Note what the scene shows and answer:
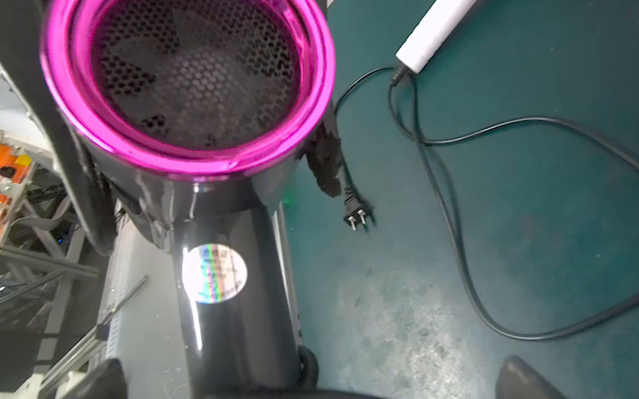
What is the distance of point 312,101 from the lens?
105mm

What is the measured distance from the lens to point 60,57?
87mm

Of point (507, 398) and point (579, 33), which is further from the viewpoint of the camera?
point (579, 33)

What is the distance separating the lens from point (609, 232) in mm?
273

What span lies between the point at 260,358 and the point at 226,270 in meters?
0.02

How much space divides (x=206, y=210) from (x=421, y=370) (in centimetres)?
28.0

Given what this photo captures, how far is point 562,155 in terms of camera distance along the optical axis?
0.31 m

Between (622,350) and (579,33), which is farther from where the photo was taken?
(579,33)

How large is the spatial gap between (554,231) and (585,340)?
7.2 cm

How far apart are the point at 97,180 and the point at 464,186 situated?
32.1 cm

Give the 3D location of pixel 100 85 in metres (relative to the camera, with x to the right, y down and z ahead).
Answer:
(-0.056, -0.027, 0.091)

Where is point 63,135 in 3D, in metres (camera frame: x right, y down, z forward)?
(-0.073, -0.017, 0.103)

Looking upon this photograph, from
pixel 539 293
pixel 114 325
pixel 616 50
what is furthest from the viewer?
pixel 114 325

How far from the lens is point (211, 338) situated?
0.10 m

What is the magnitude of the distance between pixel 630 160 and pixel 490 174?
0.318 ft

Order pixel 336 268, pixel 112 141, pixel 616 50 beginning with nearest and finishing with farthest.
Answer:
pixel 112 141 < pixel 616 50 < pixel 336 268

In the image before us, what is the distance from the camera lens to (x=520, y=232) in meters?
0.31

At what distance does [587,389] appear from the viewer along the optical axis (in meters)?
0.25

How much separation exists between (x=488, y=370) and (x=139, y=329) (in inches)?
24.36

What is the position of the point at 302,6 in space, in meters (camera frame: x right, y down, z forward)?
(-0.005, -0.056, 0.113)

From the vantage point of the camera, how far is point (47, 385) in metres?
0.89

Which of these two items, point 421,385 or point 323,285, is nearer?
point 421,385

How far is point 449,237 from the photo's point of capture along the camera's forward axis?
351mm
